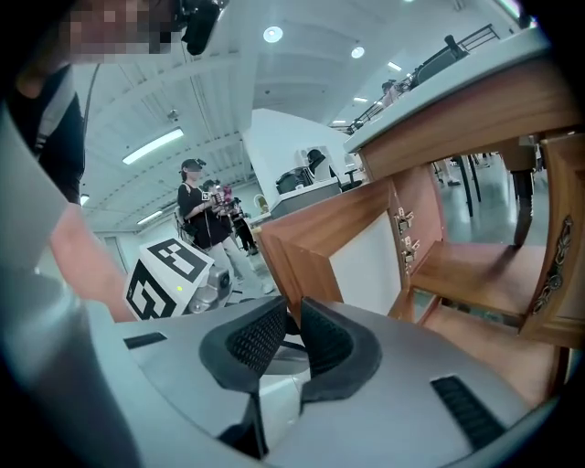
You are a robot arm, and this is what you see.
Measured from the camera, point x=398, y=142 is 7 in away.
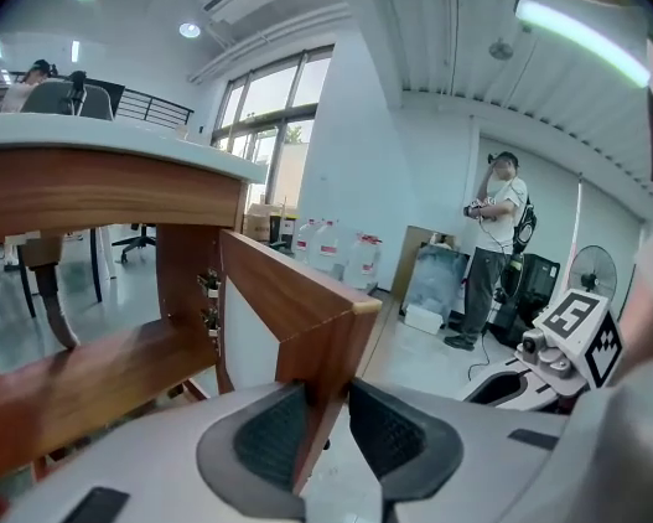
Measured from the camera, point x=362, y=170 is 100 in away.
